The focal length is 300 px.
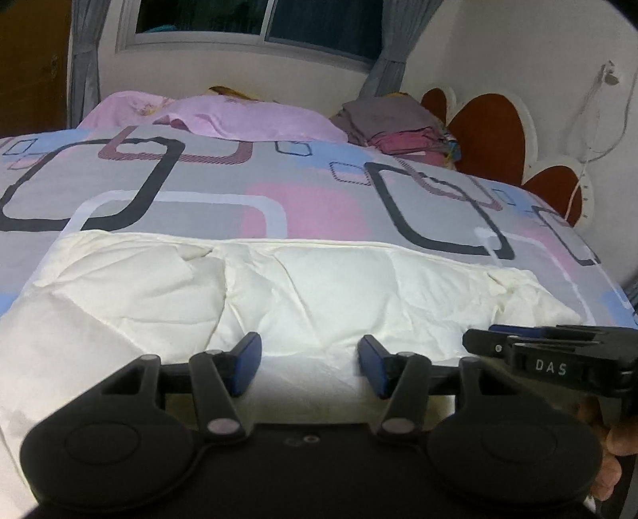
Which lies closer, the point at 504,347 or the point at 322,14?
the point at 504,347

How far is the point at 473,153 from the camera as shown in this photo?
1.385 m

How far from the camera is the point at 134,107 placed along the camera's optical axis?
2.516 ft

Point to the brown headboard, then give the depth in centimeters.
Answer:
(491, 136), 126.0 centimeters

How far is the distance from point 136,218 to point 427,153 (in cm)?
140.7

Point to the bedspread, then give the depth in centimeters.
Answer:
(199, 180), 35.5 centimeters

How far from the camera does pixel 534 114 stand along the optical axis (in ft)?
3.310

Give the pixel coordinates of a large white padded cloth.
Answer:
(319, 288)

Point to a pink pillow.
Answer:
(247,116)

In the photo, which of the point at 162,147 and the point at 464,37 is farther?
the point at 464,37

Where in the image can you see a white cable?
(576,188)

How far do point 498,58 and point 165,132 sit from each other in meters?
1.791

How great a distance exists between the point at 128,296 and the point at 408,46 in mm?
2117

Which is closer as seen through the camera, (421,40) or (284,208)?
(284,208)

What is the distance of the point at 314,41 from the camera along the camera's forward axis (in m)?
1.446

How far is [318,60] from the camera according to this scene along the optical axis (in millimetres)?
1529

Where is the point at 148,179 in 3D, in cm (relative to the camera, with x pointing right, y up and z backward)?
(-21.3, 11.8, -32.9)

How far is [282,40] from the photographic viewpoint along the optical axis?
1.403 m

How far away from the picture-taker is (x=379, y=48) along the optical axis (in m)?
1.531

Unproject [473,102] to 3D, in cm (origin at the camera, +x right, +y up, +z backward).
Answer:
(92.0, 96.1, -132.2)

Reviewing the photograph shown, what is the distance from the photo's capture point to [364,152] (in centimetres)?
58.7

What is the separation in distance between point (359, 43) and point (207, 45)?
0.952 meters
